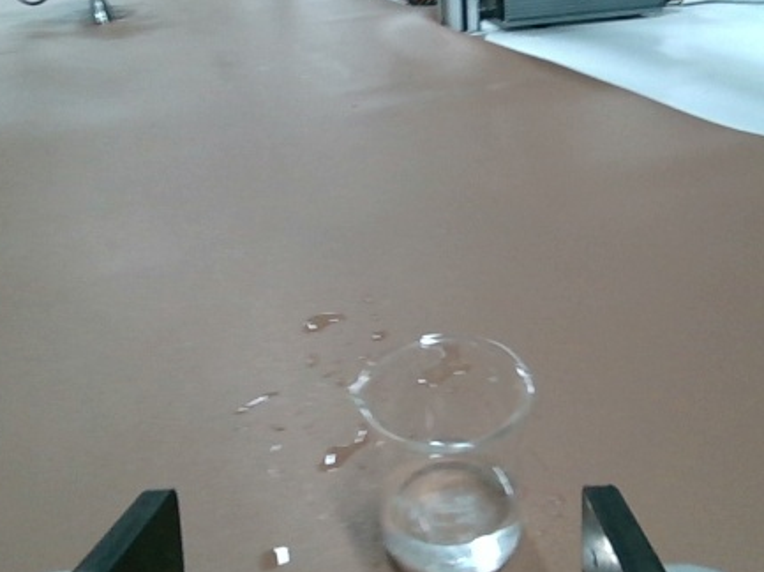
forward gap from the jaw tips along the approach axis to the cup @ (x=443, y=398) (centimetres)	11.7
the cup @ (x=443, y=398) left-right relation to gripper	right
